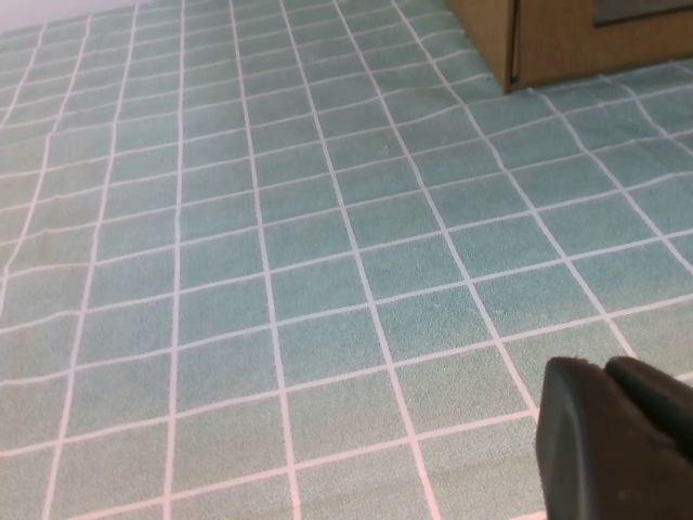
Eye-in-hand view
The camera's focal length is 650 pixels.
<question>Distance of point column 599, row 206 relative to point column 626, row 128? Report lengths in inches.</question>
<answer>3.0 inches.</answer>
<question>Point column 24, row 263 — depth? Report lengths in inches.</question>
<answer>14.7 inches.</answer>
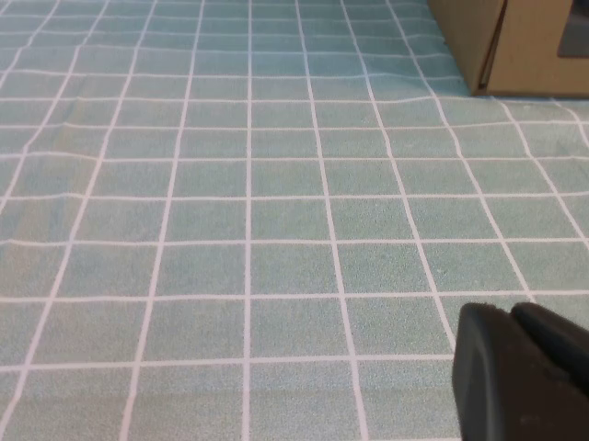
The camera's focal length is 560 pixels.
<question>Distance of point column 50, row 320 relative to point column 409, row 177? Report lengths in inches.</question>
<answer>8.8 inches.</answer>
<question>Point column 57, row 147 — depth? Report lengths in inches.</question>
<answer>14.5 inches.</answer>
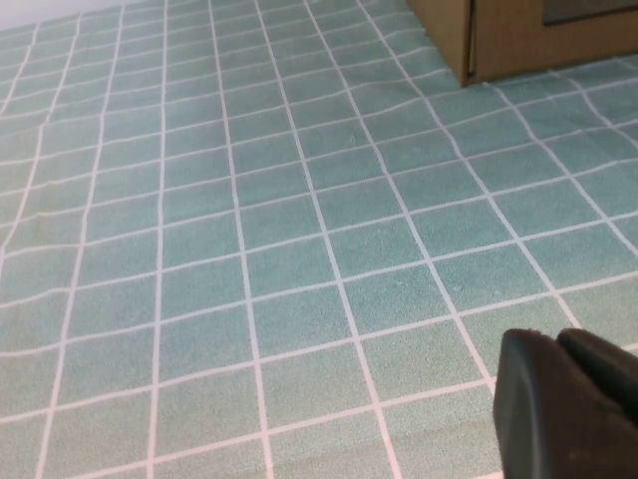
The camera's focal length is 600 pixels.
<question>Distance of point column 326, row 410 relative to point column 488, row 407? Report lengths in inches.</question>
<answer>2.6 inches.</answer>
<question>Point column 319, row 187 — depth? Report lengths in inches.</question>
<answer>14.7 inches.</answer>
